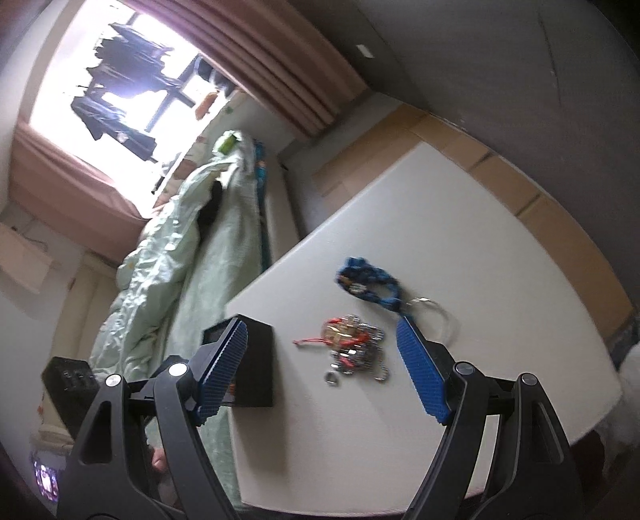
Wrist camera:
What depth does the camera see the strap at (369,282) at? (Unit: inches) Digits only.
9.7
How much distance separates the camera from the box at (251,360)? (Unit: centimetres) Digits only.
27.6
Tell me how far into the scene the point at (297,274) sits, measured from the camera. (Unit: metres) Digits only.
0.346
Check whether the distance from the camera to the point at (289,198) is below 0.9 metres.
no
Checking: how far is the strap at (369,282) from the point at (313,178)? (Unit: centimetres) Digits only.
121.2
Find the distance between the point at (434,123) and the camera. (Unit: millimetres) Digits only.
898
